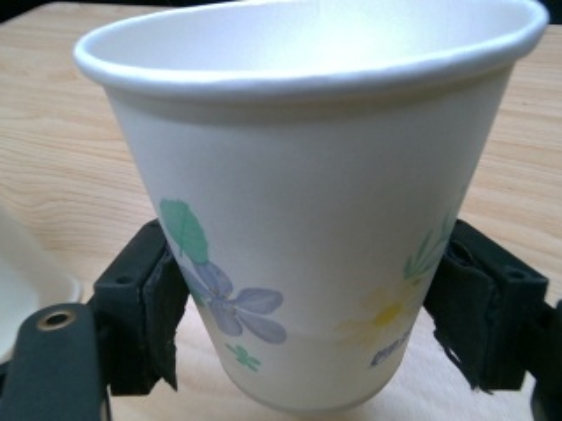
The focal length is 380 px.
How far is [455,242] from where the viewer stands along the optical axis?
0.272 feet

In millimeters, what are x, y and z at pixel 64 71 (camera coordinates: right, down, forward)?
(-217, -140, 374)

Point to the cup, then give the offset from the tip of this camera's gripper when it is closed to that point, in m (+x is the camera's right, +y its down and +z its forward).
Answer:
(306, 202), offset (-0.002, -0.007, -0.065)

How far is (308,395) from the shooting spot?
80 mm

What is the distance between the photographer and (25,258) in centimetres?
15.1

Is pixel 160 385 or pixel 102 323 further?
pixel 160 385

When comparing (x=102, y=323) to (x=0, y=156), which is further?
(x=0, y=156)

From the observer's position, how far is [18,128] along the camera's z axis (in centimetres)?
30.4

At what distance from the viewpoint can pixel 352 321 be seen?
0.212ft

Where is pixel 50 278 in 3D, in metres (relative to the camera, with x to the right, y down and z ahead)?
(-0.102, 0.030, 0.164)

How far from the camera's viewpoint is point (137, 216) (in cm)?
21.7

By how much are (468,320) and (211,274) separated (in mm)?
53

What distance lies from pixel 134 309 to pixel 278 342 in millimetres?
26

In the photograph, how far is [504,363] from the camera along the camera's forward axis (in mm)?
73

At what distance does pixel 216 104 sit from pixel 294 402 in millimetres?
68

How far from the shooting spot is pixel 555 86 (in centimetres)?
26.5

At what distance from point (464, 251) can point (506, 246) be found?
119 mm

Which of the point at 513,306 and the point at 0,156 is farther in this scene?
the point at 0,156
